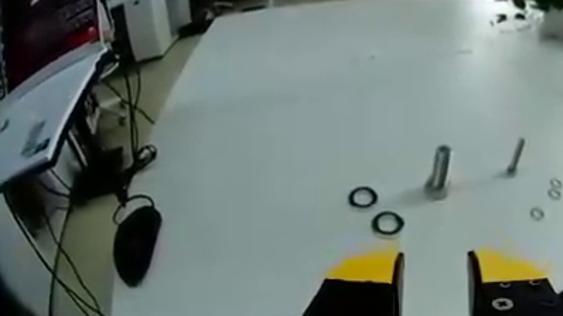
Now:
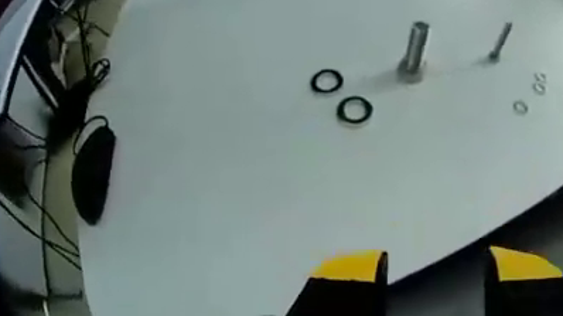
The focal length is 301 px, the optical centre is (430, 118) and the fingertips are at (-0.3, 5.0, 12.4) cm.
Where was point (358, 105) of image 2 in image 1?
[391, 219]
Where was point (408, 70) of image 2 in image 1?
[434, 187]
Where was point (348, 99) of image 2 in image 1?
[382, 214]
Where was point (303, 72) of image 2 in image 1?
[340, 189]
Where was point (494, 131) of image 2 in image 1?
[513, 238]
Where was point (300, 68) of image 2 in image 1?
[337, 184]
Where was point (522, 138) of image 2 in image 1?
[540, 242]
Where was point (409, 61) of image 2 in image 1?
[435, 180]
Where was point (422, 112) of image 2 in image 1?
[448, 225]
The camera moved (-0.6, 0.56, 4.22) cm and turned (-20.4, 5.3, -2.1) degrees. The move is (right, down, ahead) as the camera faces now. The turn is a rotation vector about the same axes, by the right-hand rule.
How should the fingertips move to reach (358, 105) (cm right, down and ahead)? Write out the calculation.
Match in image 1: (391, 219)
Lens distortion: small
With the camera's turn undone = (391, 219) rotated by (20.4, -5.3, 2.1) degrees = (363, 107)
Shift in x = 363 − 358 = 5 px, too small to triangulate
Depth by eye ≈ 29.7 cm
Right of the camera ≈ -7.3 cm
Down from the camera ≈ -1.4 cm
Offset = (right, down, depth) − fingertips = (-7.3, -1.4, 29.7) − (-0.3, 5.0, 12.4) = (-7.0, -6.4, 17.3) cm
Between the fingers? no
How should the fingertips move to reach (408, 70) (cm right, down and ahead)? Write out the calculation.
Match in image 1: (434, 187)
Lens distortion: small
With the camera's turn undone = (434, 187) rotated by (20.4, -5.3, 2.1) degrees = (405, 78)
Shift in y = 78 − 70 = 8 px, too small to triangulate
Depth by eye ≈ 31.9 cm
Right of the camera = (x − centre x) × depth / focal length = (408 − 430) × 31.9 / 301 = -2.3 cm
Down from the camera = (y − centre y) × depth / focal length = (70 − 118) × 31.9 / 301 = -5.1 cm
Offset = (right, down, depth) − fingertips = (-2.3, -5.1, 31.9) − (-0.3, 5.0, 12.4) = (-2.0, -10.1, 19.5) cm
Between the fingers? no
